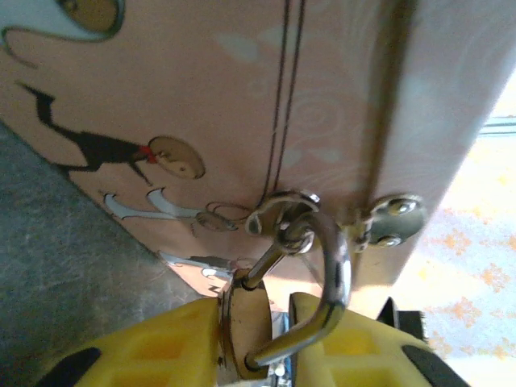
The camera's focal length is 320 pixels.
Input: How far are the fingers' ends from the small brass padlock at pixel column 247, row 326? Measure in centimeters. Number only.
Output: 1.4
